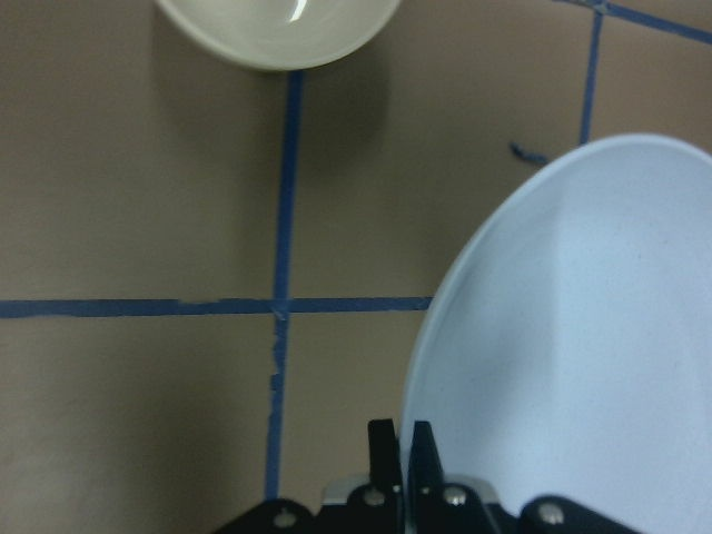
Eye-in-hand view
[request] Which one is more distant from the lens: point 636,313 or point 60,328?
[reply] Point 60,328.
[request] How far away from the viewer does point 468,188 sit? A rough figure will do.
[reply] 15 inches.
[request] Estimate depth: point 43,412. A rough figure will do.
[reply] 12 inches.
